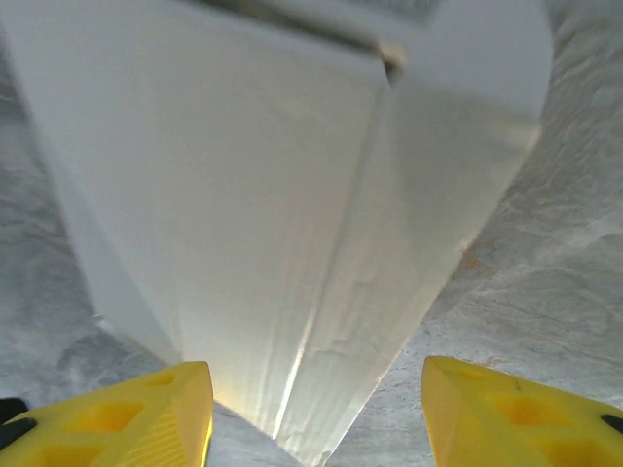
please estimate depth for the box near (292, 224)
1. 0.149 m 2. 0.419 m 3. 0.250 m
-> 1
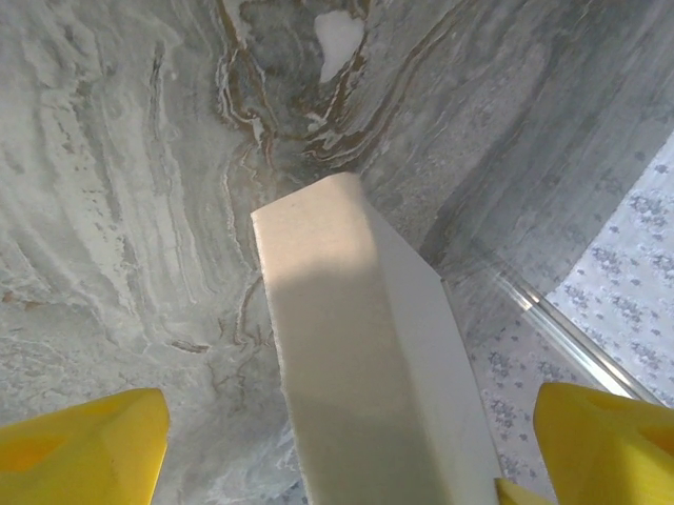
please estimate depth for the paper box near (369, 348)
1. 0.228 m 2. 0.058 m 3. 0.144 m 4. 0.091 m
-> 4
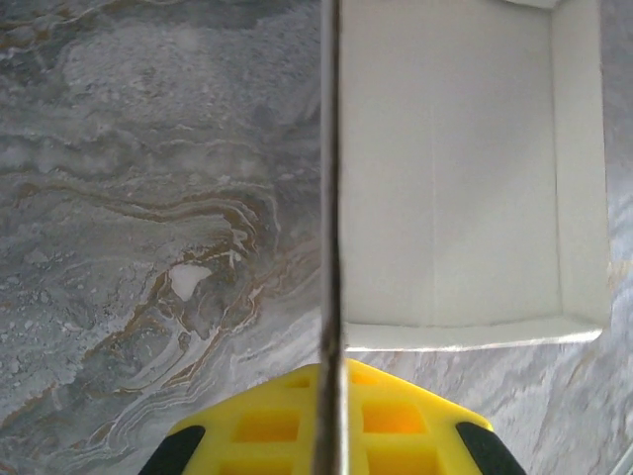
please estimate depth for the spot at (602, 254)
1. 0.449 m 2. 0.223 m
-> 2
